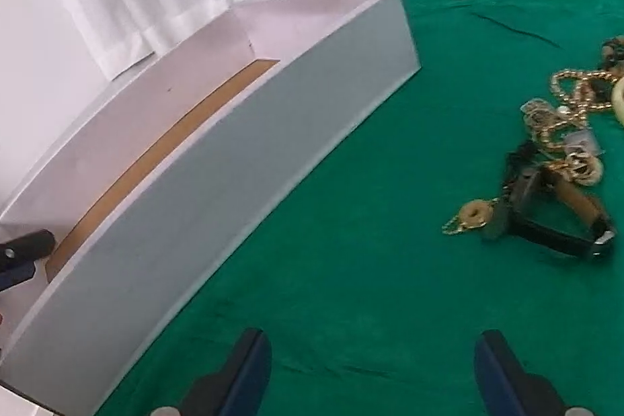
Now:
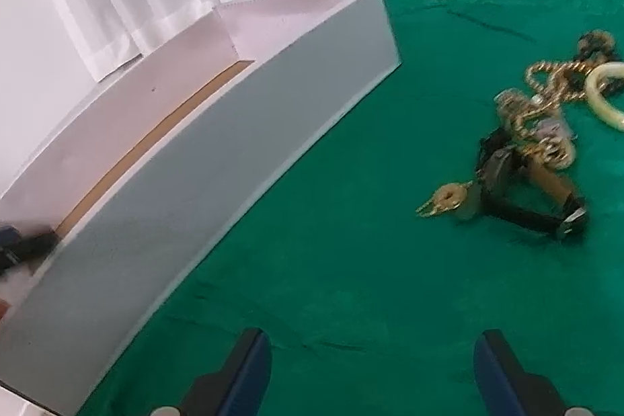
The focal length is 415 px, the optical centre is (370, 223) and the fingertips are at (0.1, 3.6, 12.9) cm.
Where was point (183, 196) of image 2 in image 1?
[200, 207]
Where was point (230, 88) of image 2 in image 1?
[250, 92]
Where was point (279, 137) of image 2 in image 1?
[299, 145]
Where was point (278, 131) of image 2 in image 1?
[298, 139]
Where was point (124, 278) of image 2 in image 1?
[139, 288]
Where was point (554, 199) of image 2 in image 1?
[582, 219]
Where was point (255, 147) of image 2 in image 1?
[274, 155]
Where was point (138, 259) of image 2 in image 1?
[153, 269]
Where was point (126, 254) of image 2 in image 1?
[142, 265]
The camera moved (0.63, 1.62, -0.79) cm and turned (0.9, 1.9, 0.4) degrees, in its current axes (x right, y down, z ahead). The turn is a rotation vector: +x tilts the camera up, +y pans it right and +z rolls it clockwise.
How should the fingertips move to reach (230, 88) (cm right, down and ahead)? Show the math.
In image 1: (250, 92)
Lens distortion: too large to triangulate
Estimated depth: about 29.7 cm
Right of the camera: about -10.9 cm
Down from the camera: about -10.6 cm
Offset = (right, down, depth) - fingertips = (-10.9, -10.6, 29.7) - (0.1, 3.6, 12.9) = (-11.0, -14.2, 16.8) cm
Between the fingers? no
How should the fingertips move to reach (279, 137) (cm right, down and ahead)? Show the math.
In image 1: (299, 145)
Lens distortion: too large to triangulate
Estimated depth: about 35.4 cm
Right of the camera: about -8.0 cm
Down from the camera: about -7.6 cm
Offset = (right, down, depth) - fingertips = (-8.0, -7.6, 35.4) - (0.1, 3.6, 12.9) = (-8.1, -11.2, 22.5) cm
Between the fingers? no
